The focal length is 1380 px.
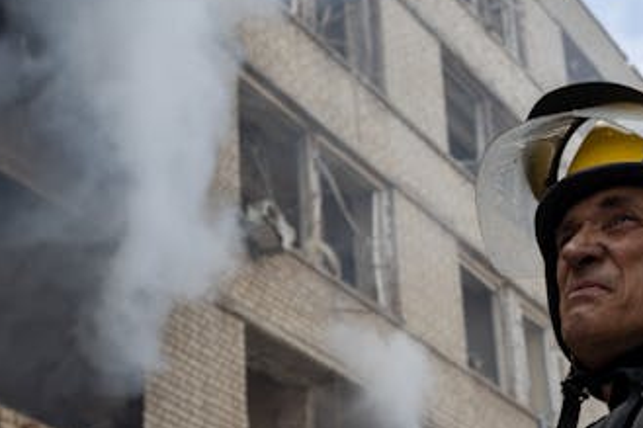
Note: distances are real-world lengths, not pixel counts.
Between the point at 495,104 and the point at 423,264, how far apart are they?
403 centimetres

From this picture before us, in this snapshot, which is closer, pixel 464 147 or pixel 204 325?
pixel 204 325

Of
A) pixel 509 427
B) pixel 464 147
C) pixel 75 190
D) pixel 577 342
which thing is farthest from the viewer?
pixel 464 147

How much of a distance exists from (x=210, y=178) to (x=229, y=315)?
109cm

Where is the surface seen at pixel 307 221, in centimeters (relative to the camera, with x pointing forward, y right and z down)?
(1272, -12, 7)

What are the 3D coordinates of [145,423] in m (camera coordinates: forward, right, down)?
(9.54, -1.20, 1.43)

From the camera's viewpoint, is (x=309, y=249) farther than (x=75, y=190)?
Yes

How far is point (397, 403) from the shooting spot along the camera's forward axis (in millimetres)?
12787

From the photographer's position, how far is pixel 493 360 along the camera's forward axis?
15.8 metres

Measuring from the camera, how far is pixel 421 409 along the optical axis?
1313cm

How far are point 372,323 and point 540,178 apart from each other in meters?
10.3

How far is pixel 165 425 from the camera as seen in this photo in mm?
9677

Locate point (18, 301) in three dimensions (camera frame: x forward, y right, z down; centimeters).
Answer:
(1060, -228, 67)

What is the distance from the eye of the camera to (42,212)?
9.80 meters

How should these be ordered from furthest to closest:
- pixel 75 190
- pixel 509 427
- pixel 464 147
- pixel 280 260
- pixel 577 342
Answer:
1. pixel 464 147
2. pixel 509 427
3. pixel 280 260
4. pixel 75 190
5. pixel 577 342

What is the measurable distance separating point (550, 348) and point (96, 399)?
8020 millimetres

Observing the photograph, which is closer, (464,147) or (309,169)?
(309,169)

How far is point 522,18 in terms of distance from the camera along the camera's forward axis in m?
19.4

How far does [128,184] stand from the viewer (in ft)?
33.0

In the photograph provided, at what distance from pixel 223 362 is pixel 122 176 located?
1.61m

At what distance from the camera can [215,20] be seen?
1193 centimetres

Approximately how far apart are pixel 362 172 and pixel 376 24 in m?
2.32

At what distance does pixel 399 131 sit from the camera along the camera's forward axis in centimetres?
1474
